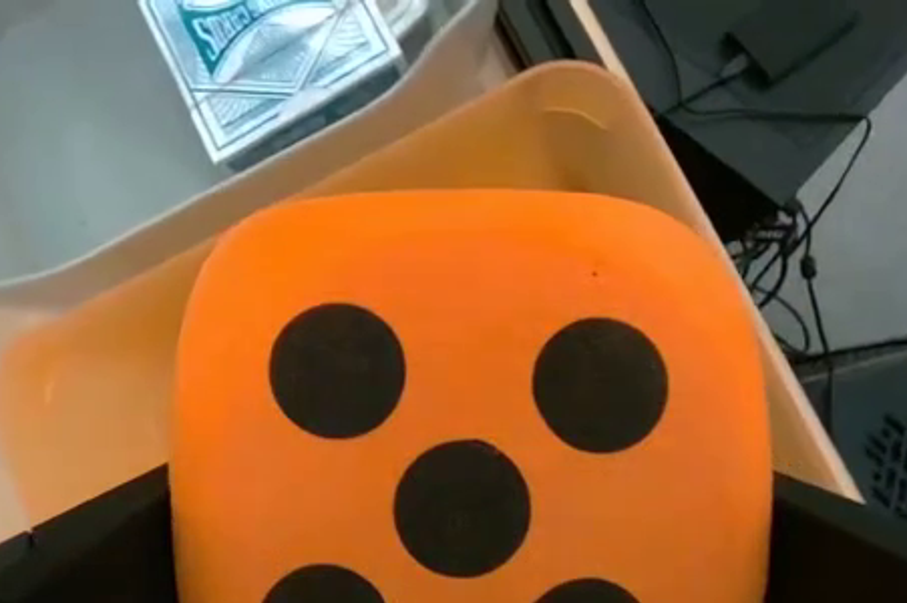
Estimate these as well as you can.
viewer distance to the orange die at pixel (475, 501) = 0.079 metres
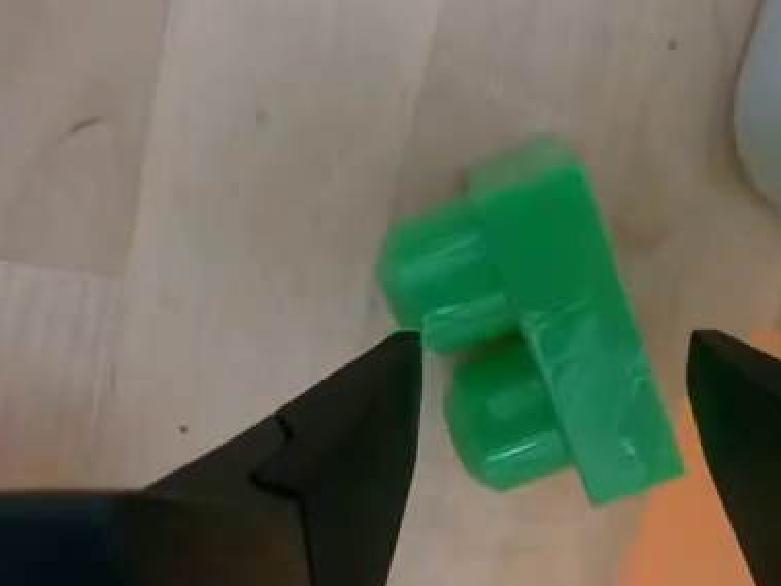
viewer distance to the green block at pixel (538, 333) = 0.113 metres
